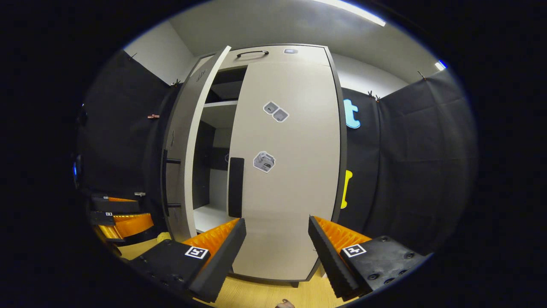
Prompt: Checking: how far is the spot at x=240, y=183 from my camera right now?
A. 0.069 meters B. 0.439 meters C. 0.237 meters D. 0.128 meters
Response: C. 0.237 meters

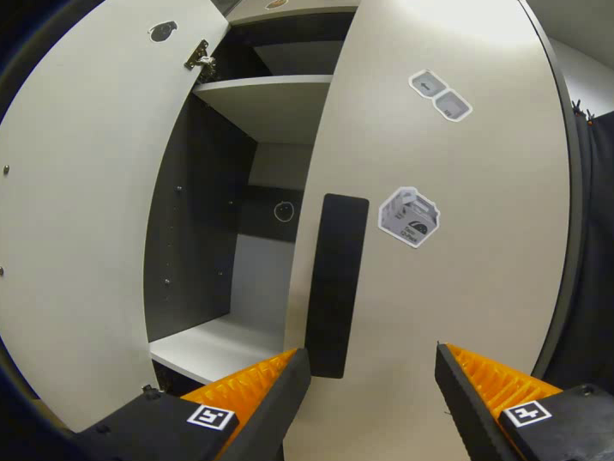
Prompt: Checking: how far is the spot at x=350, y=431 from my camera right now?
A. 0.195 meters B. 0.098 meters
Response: A. 0.195 meters

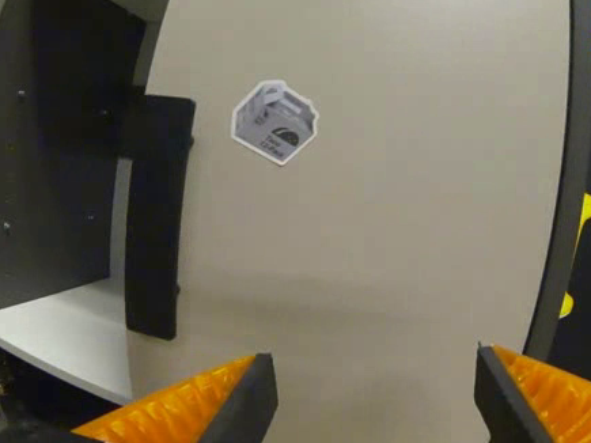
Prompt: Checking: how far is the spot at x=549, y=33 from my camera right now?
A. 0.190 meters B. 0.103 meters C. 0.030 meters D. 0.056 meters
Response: A. 0.190 meters

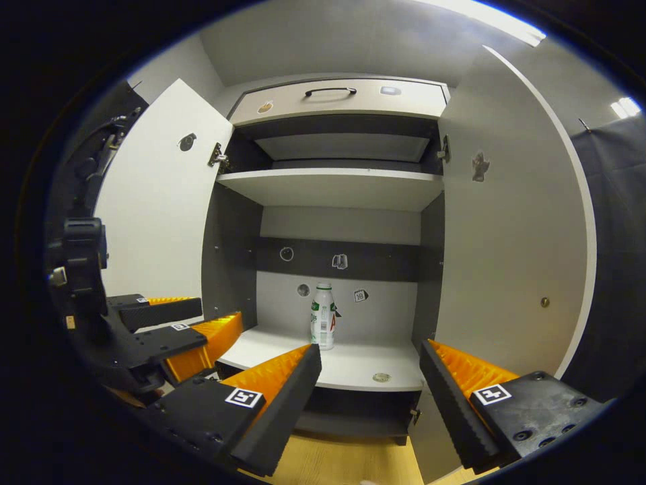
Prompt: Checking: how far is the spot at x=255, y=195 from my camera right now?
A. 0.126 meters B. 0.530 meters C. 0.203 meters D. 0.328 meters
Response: B. 0.530 meters

